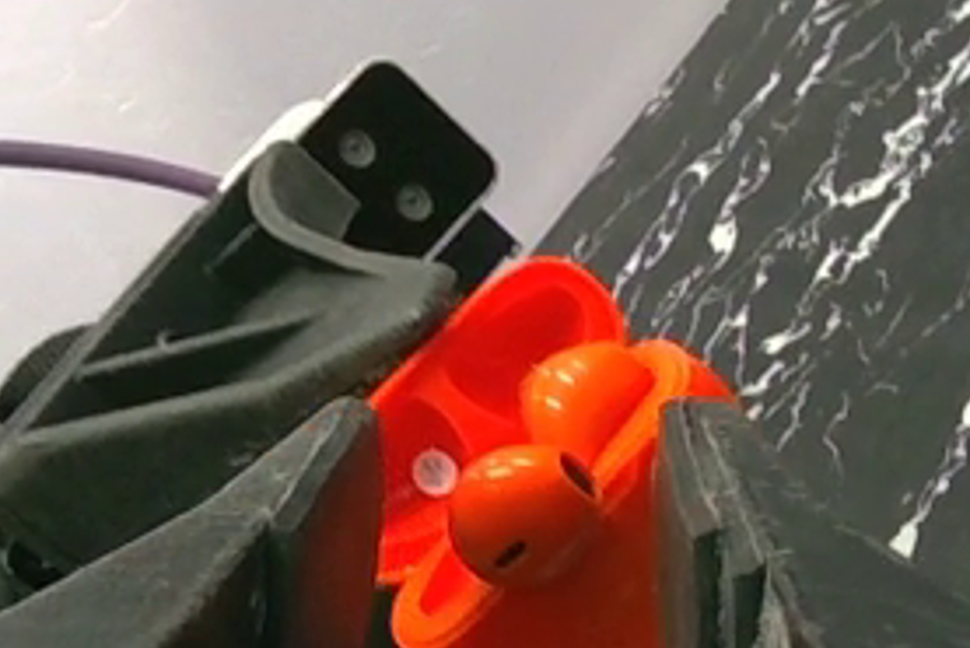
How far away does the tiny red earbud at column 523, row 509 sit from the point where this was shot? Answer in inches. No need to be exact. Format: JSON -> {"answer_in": 6}
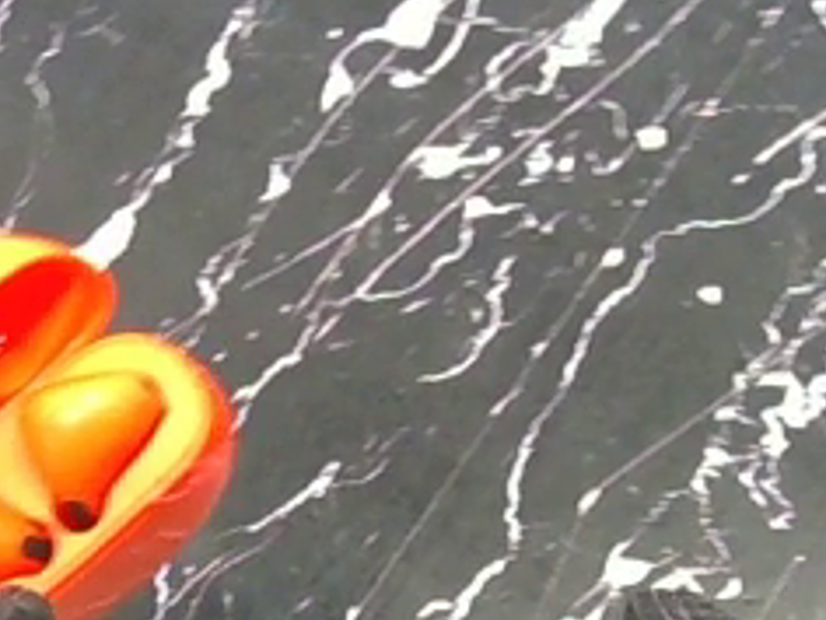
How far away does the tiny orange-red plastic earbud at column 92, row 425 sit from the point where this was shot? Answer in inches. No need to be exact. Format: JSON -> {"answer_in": 6}
